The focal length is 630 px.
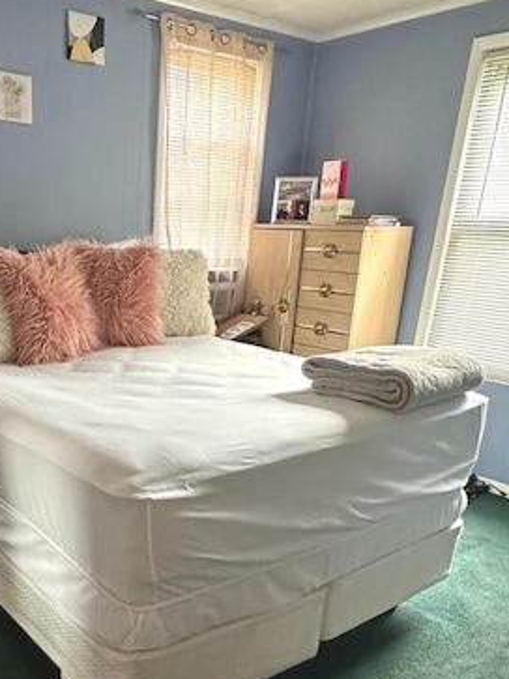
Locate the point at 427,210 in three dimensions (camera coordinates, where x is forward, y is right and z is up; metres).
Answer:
(3.91, 0.87, 0.64)

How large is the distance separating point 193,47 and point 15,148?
1.18m

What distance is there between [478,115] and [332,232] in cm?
86

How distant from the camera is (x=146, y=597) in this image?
4.18ft

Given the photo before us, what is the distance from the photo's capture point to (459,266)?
3.81m

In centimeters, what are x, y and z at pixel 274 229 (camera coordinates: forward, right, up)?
(406, 6, 61)

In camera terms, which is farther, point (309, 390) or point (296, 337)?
point (296, 337)

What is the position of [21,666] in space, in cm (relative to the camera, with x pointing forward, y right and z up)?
(164, -69, -97)

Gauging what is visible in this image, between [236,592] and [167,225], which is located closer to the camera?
[236,592]

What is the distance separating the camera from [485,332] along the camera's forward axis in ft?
12.2

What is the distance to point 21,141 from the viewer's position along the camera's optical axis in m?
3.05

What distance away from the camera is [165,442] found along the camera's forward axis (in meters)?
1.46

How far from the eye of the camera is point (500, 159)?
3675 mm

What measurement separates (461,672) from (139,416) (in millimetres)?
1272

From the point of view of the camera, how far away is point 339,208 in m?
3.93

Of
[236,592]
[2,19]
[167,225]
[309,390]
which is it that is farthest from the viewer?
[167,225]

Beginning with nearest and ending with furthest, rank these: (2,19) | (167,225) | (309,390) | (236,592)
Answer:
1. (236,592)
2. (309,390)
3. (2,19)
4. (167,225)

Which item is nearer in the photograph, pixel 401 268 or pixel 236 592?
pixel 236 592

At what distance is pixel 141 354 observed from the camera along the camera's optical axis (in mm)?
2573

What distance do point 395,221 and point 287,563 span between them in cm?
265

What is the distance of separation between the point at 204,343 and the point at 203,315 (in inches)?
11.3

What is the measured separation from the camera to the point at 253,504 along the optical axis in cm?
146

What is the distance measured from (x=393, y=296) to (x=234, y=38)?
1.67 metres
